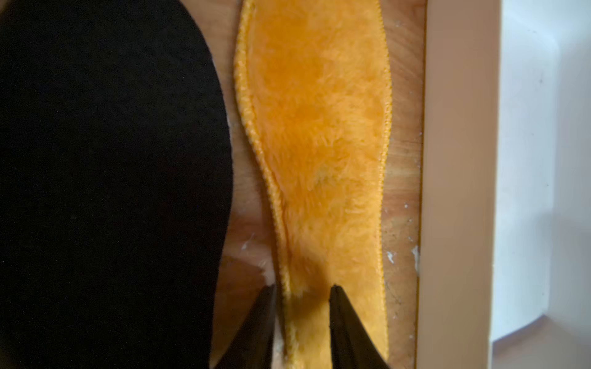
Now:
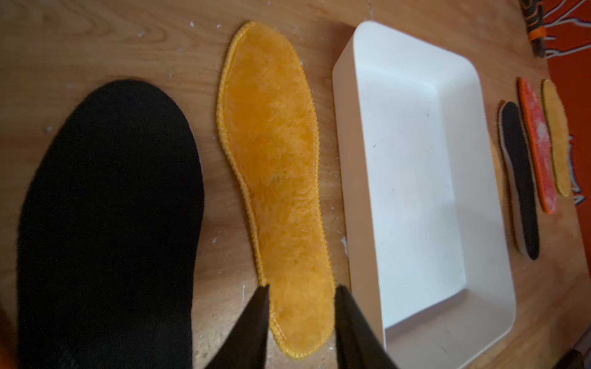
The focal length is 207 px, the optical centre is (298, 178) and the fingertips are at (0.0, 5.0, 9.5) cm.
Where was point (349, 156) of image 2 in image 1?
[450, 133]
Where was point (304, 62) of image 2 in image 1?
out of view
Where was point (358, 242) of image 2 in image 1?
[439, 253]
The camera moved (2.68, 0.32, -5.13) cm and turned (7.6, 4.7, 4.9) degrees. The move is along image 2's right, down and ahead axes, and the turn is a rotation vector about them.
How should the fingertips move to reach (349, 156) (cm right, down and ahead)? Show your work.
Same point in image 1: (450, 133)
Lens distortion: small
Corrected for the turn = (450, 133) rotated by (-7.6, -4.7, -4.9) degrees = (419, 152)
Shift in x = 419 − 349 = 70 px
Pixels from centre = 419 − 298 = 121 px
Depth = (focal length × move right − pixels from centre × move ahead) / shift = (207 × 2.68 − 121 × (-5.13)) / 70 = (554.76 − (-620.73)) / 70 = 1175.49 / 70 = 16.8 cm
Right of the camera = (x − centre x) × depth / focal length = (349 − 298) × 16.8 / 207 = 4.1 cm
Down from the camera = (y − centre y) × depth / focal length = (156 − 178) × 16.8 / 207 = -1.8 cm
Offset = (right, down, depth) − fingertips = (4.1, -1.8, 16.8) − (0.0, 5.0, 9.5) = (4.1, -6.8, 7.3) cm
Between the fingers? no
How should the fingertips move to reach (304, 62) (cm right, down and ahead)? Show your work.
Same point in image 1: out of view, so can't triangulate
Depth by eye ≈ 18.4 cm
Right of the camera ≈ 0.6 cm
Down from the camera ≈ -9.6 cm
Offset = (right, down, depth) − fingertips = (0.6, -9.6, 18.4) − (0.0, 5.0, 9.5) = (0.6, -14.6, 8.9) cm
Between the fingers? no
